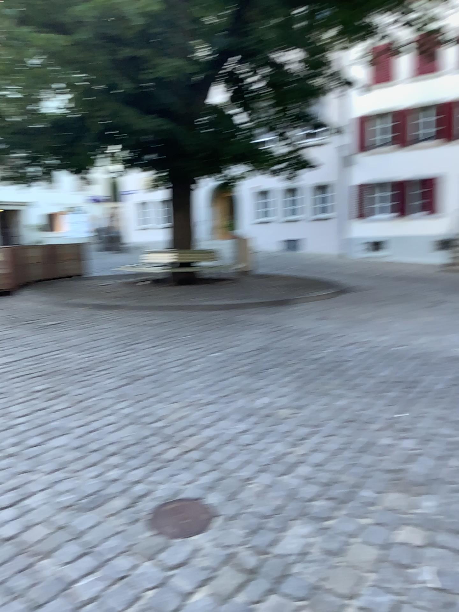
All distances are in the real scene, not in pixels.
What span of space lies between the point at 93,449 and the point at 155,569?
1.21 m

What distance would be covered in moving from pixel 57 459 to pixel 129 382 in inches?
55.4

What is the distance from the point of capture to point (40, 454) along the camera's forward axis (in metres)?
2.97

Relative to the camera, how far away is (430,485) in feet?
8.27

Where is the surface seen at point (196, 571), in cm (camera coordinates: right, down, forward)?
(-12, 104, 194)

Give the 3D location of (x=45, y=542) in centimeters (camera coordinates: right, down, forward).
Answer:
(-78, 103, 214)

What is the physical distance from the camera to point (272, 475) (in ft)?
8.77

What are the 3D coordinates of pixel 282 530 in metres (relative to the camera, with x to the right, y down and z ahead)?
(0.23, 1.01, 2.20)

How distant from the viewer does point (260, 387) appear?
13.6 ft

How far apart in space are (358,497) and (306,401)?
1358 mm

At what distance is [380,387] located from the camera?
4.09 meters

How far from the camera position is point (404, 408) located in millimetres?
3584

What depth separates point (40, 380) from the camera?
4375 mm

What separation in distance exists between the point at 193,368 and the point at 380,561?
2.87 meters

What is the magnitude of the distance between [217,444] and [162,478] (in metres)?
0.48

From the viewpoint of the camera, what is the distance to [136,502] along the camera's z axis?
2.45 metres

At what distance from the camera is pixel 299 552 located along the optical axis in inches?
81.0
